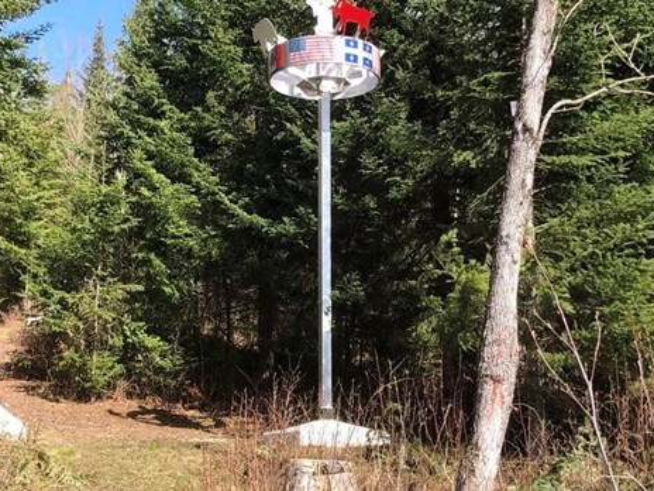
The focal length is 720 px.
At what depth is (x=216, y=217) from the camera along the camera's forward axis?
41.3 feet

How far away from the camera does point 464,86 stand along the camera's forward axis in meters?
8.00

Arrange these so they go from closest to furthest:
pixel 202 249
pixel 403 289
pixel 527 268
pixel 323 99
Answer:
pixel 527 268 < pixel 323 99 < pixel 403 289 < pixel 202 249

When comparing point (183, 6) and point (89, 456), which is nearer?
point (89, 456)

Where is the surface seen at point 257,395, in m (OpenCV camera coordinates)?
(-1.16, 2.49, 11.91)

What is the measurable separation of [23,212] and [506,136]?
21.5 feet

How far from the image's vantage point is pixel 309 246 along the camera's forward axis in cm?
1155

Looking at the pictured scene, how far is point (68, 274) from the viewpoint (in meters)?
13.3

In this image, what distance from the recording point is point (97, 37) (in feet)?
100

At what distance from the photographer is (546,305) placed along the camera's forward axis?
23.0ft

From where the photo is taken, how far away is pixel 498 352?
4063 millimetres

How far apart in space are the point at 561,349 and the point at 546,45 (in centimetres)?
380

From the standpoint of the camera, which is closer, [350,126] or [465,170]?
[465,170]

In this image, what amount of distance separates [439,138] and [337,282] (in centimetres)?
310

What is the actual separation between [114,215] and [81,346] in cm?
245

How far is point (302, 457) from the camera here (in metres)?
5.31

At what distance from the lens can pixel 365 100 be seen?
11.2 metres

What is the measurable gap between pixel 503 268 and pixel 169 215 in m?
9.39

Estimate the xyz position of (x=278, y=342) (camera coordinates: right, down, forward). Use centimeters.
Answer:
(-89, 177, 1317)

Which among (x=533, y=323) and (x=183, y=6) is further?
(x=183, y=6)

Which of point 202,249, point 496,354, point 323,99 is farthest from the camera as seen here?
point 202,249

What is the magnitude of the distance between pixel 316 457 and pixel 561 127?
4606mm

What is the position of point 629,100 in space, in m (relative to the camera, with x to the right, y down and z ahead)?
(3.29, -1.57, 7.92)
